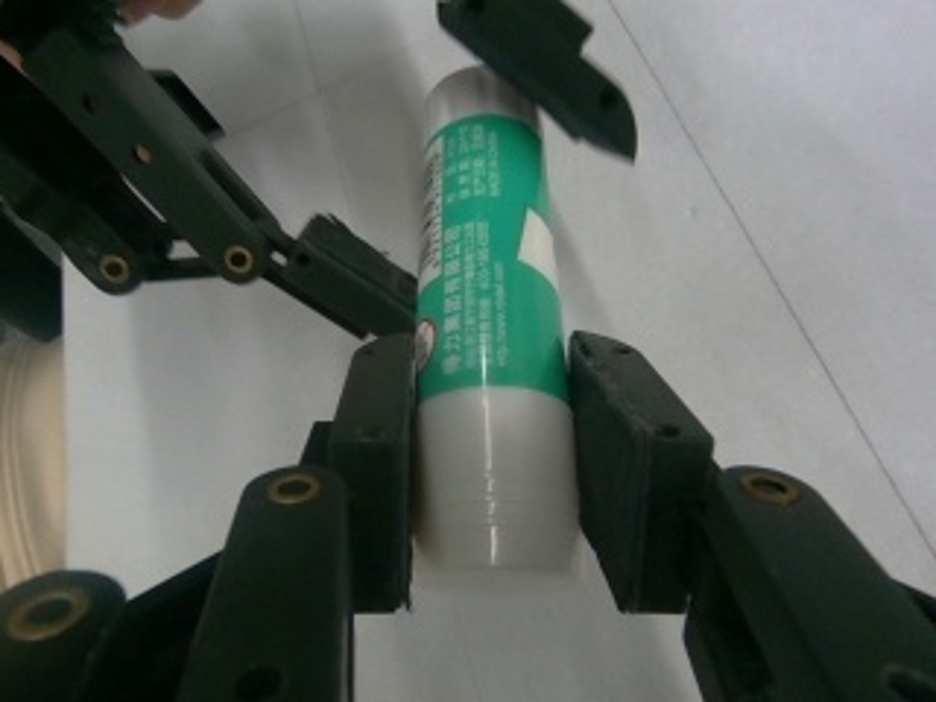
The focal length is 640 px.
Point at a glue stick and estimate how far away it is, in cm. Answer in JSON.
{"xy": [498, 489], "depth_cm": 7.3}
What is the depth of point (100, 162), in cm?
12.0
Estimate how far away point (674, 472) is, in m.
0.068
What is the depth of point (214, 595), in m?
0.052
